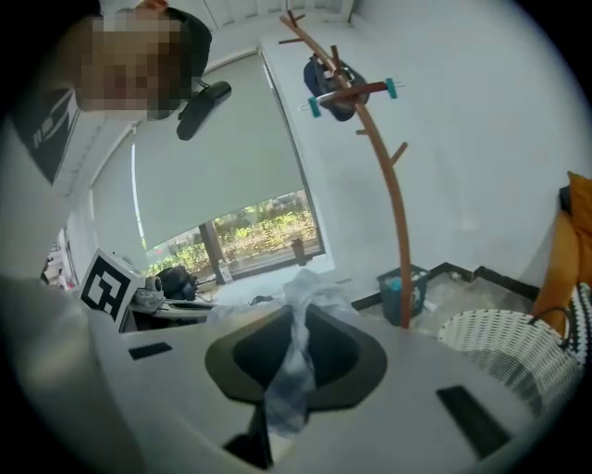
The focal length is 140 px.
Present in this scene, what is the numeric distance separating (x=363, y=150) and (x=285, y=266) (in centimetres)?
98.0

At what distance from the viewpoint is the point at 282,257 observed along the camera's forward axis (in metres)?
1.174

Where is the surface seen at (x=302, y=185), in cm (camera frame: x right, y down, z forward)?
(2.4, -35.8, 94.3)

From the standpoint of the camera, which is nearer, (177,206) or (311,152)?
(311,152)

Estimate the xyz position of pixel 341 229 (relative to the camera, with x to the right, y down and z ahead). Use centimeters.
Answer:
(24.8, -4.5, 78.2)

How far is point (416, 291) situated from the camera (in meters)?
0.577

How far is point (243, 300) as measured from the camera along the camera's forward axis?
0.720 meters

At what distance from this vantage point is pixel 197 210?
953mm

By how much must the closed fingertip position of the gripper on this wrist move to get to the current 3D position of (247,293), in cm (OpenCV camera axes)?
(-28.5, 26.8, 63.8)

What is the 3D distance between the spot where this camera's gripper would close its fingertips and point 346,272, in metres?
0.791

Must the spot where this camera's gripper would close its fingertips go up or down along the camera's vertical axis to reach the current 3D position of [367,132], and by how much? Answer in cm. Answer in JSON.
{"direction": "up", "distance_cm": 33.9}

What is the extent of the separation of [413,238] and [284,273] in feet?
3.077

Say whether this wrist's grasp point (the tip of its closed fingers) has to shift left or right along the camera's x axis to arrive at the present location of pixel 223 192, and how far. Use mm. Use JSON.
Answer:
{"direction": "left", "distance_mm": 549}

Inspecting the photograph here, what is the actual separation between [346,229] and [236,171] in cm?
85.9

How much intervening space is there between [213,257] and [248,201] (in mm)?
565

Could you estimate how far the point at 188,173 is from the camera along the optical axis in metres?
0.911

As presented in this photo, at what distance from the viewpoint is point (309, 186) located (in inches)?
37.03

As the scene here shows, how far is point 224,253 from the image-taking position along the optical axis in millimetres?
1156

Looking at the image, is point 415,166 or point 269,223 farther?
point 269,223

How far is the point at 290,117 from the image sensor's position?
0.690 metres

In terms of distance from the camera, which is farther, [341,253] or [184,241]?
[184,241]

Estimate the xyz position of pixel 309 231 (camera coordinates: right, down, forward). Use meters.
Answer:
(0.089, -0.041, 1.136)

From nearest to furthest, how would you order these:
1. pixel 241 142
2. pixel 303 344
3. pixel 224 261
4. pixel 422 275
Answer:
pixel 303 344 < pixel 422 275 < pixel 241 142 < pixel 224 261

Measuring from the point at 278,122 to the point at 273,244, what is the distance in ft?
3.223

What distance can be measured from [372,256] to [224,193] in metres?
1.106

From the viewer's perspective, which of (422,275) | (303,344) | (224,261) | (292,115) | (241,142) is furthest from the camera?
(224,261)

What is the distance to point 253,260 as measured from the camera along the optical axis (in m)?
1.200
